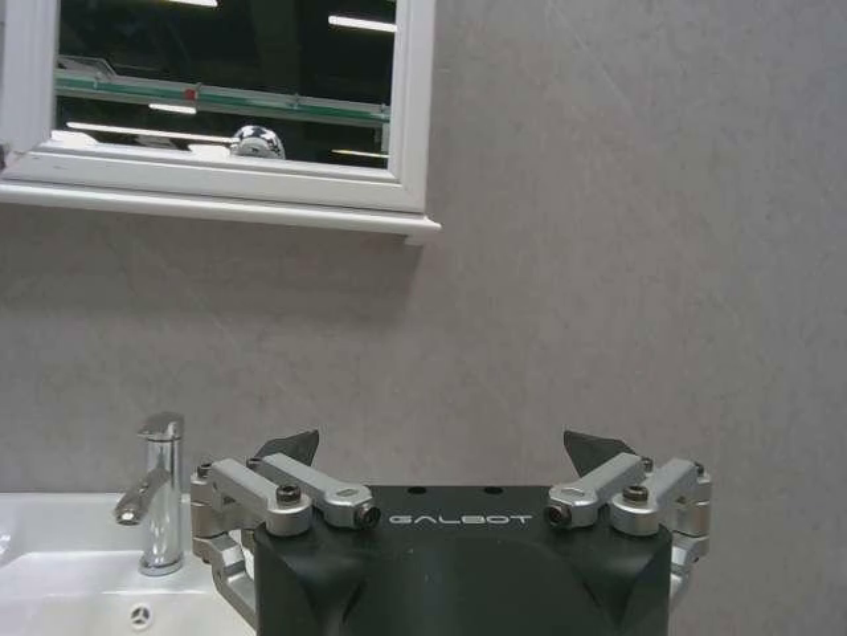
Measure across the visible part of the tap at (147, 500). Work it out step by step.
Real size: about 19.5 cm
Edges: (147, 574), (149, 418)
Apparent size = sqrt((149 - 147)^2 + (574 - 418)^2) = 156 px
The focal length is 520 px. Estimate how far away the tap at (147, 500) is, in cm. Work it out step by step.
Distance from the camera = focal length * real size / apparent size = 520 * 19.5 / 156 = 65.0 cm
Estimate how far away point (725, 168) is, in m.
0.827
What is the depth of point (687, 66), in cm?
81.5
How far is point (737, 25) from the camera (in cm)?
82.7
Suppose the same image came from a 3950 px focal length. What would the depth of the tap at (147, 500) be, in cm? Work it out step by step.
Distance from the camera = focal length * real size / apparent size = 3950 * 19.5 / 156 = 493.8 cm
